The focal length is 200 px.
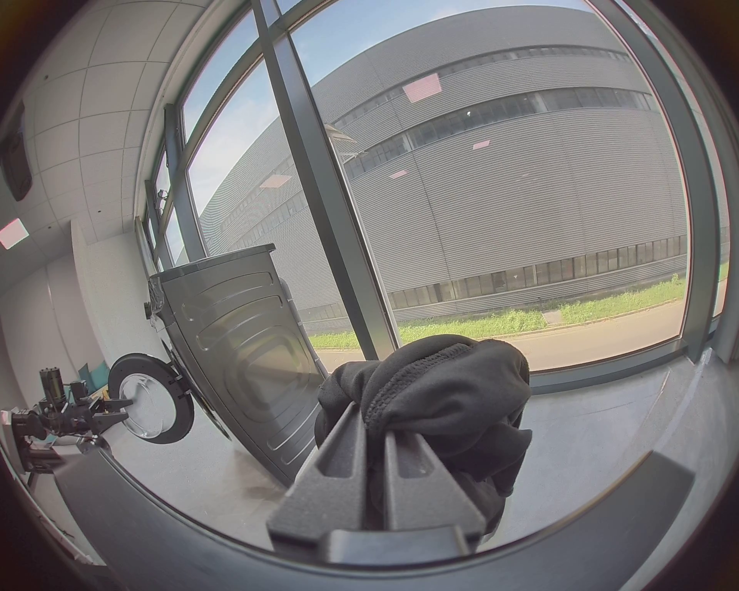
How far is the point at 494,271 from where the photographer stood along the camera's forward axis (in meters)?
0.594

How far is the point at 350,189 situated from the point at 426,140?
0.321m

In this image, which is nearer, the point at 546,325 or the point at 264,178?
the point at 546,325

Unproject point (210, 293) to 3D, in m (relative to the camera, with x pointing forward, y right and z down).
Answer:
(0.448, -0.426, -0.004)

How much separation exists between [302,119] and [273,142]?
12.41 inches

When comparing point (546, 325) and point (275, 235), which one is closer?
point (546, 325)

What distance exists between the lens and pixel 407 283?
75.5 cm

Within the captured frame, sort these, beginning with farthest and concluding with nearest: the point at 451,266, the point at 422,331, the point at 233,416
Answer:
the point at 422,331 > the point at 451,266 > the point at 233,416

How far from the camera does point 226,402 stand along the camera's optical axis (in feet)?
1.387

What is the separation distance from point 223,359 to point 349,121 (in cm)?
85.1

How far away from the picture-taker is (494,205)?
51.6 centimetres

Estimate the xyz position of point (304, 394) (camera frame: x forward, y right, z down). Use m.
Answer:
(0.653, -0.235, 0.357)

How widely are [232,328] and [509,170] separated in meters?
0.929

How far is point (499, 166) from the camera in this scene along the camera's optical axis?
1.549 feet

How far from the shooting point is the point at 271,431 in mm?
510

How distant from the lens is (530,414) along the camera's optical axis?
0.538 m

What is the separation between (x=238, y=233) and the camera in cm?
112.0
